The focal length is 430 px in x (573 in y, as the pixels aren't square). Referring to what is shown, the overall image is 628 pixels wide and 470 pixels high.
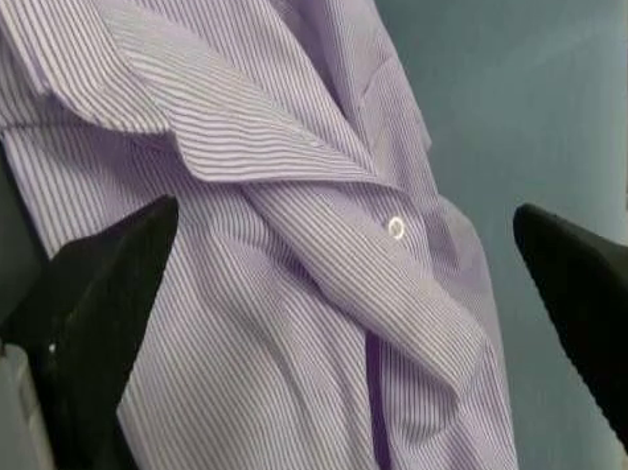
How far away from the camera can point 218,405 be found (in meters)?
0.150

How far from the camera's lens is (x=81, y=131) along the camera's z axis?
0.454 ft

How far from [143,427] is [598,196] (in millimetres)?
580

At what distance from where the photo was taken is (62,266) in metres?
0.088

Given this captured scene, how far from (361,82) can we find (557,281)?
0.189 m

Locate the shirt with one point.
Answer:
[287, 203]

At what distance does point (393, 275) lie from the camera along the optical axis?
0.621ft

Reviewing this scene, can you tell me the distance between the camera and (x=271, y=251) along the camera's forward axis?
0.589ft

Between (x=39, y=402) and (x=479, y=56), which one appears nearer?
(x=39, y=402)

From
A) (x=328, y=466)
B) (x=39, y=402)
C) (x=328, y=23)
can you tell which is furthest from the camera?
(x=328, y=23)

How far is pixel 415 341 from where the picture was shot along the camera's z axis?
18.8 centimetres

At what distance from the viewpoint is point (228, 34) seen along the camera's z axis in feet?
0.597

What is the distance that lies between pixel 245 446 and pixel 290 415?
2.1 cm

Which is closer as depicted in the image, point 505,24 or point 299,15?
point 299,15

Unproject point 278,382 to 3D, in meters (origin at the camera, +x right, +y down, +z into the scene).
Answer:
(-0.014, 0.042, 0.165)

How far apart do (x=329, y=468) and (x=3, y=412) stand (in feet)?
0.424

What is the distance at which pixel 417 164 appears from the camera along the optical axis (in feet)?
0.993

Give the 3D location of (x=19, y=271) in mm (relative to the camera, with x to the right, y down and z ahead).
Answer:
(-87, 8, 125)
